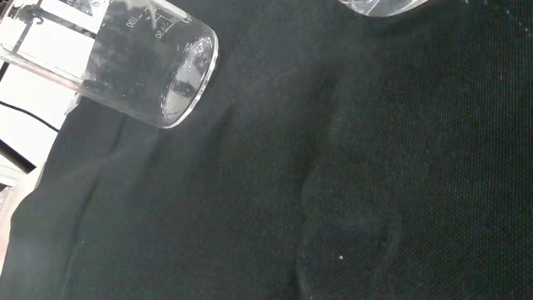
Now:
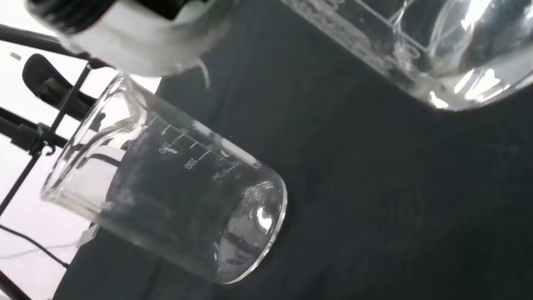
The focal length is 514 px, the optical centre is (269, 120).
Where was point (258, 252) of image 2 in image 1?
[192, 98]
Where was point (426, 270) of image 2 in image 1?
[299, 93]
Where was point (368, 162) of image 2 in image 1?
[277, 11]
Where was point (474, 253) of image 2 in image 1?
[331, 76]
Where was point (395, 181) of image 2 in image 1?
[293, 25]
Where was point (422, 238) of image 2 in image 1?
[301, 69]
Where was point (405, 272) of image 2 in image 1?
[286, 98]
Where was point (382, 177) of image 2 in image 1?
[284, 23]
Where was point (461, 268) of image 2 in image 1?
[321, 88]
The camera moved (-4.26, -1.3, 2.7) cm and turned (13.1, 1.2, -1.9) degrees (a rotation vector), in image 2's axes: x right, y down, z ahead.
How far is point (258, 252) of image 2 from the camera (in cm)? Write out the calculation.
Match in image 1: (192, 98)
Lens distortion: small
With the camera's turn undone = (192, 98) rotated by (-13.1, -1.2, 1.9) degrees = (178, 214)
Disparity in x = 178 - 258 = -80 px
Pixels from centre = 178 - 269 = -91 px
Depth = (focal length · move right - pixels from centre · move ahead) / disparity = (514 · (-4.26) - (-91) · 2.7) / (-80) = (-2189.64 - (-245.7)) / (-80) = -1943.94 / (-80) = 24.3 cm
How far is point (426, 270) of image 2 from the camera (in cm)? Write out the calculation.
Match in image 1: (299, 93)
Lens distortion: small
With the camera's turn undone = (299, 93) rotated by (-13.1, -1.2, 1.9) degrees = (287, 212)
Disparity in x = 287 - 426 = -139 px
Pixels from centre = 287 - 269 = 18 px
Depth = (focal length · move right - pixels from centre · move ahead) / disparity = (514 · (-4.26) - 18 · 2.7) / (-139) = (-2189.64 - 48.6) / (-139) = -2238.24 / (-139) = 16.1 cm
